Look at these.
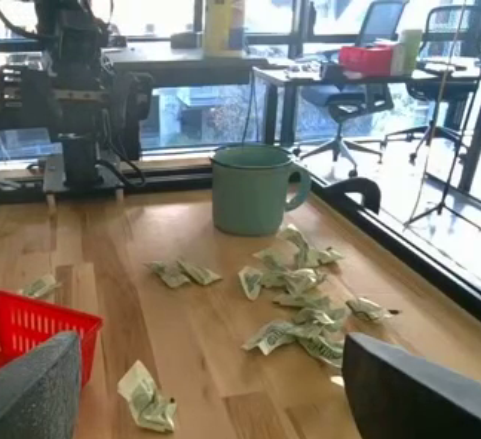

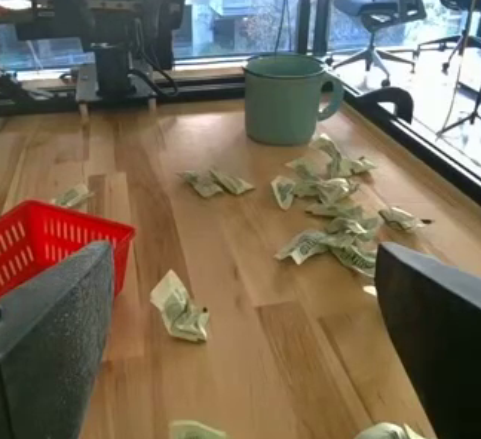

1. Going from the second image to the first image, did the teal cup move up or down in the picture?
Down
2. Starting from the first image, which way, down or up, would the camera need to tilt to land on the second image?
Down
